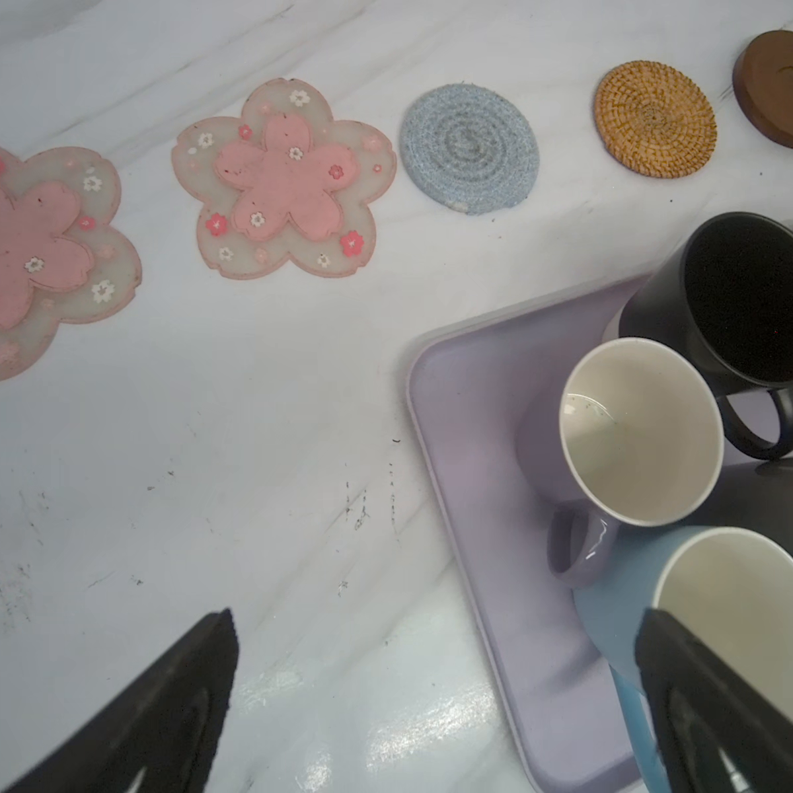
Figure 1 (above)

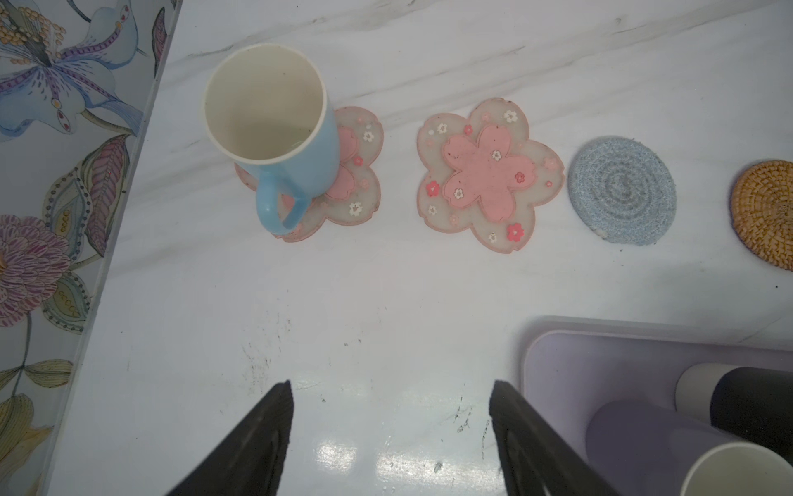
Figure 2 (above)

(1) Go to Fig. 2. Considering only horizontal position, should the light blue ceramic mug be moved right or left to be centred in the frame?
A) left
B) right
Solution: B)
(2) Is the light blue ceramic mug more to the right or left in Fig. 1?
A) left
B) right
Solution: B)
